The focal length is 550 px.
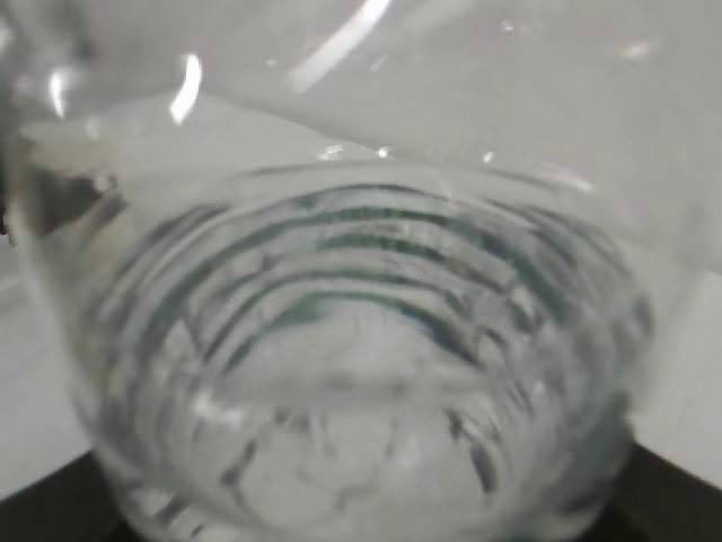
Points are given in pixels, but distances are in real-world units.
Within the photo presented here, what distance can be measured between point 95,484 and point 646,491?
0.223 feet

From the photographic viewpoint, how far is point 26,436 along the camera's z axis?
1.004 feet

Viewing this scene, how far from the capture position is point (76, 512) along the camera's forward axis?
0.064 meters

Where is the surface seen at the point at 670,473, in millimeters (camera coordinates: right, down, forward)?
(39, 28, 70)

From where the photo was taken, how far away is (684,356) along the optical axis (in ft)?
1.117

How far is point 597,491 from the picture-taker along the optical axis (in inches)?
2.71

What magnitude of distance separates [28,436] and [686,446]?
0.351 m

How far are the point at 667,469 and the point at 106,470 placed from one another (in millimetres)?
74

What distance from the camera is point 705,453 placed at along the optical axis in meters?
0.284

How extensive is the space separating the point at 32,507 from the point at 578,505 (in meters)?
0.066

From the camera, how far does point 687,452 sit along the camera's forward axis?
0.284 metres

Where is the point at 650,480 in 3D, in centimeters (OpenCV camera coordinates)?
(3.6, 2.9, 7.0)

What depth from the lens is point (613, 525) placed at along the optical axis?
6.0 centimetres

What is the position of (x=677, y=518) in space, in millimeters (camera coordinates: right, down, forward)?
(34, 29, 60)

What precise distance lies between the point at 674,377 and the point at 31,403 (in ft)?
1.228

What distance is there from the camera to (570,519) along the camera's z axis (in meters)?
0.072

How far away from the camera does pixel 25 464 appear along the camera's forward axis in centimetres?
29.2
